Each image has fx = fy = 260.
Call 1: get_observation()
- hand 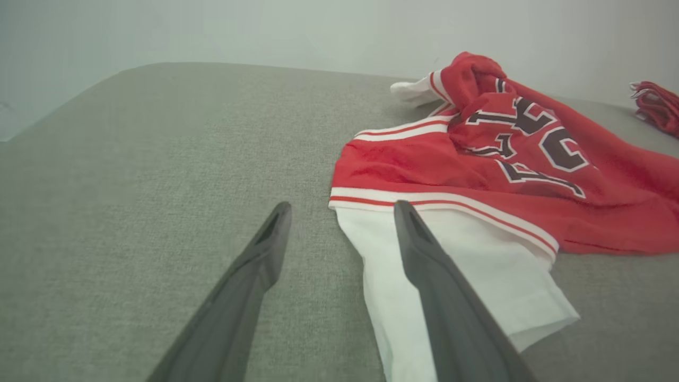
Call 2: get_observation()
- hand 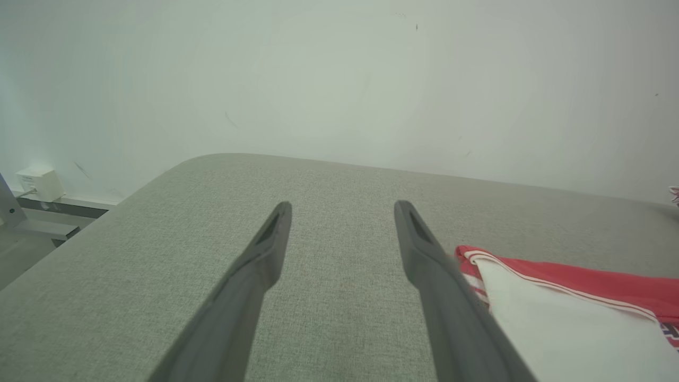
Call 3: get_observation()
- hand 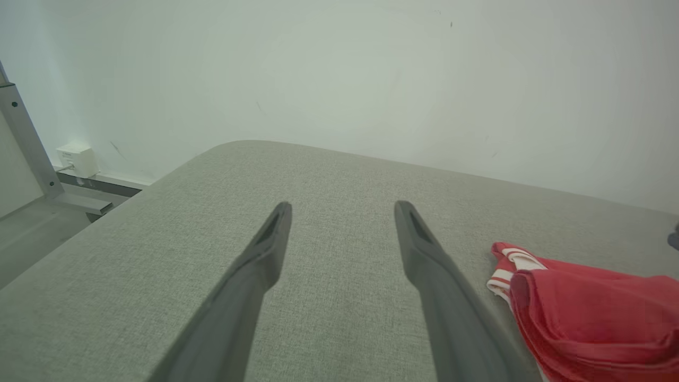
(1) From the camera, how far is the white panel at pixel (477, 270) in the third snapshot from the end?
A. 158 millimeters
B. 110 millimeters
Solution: A
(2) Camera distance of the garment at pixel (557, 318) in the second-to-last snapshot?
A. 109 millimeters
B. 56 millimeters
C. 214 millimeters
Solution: C
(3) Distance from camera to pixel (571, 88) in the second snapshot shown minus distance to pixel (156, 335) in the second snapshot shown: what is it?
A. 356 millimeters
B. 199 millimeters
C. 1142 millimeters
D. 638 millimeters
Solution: A
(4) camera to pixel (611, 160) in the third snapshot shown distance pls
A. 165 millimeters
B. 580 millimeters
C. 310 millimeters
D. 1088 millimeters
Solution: B
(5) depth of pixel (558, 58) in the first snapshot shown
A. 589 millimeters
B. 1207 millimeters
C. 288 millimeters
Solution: A
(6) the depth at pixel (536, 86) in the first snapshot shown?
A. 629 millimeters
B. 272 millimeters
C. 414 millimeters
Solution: A
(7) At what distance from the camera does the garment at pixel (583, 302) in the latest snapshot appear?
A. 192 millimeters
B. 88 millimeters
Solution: A
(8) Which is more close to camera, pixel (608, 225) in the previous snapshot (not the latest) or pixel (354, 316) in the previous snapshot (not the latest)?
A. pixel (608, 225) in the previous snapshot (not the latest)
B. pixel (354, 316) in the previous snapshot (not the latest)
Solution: B
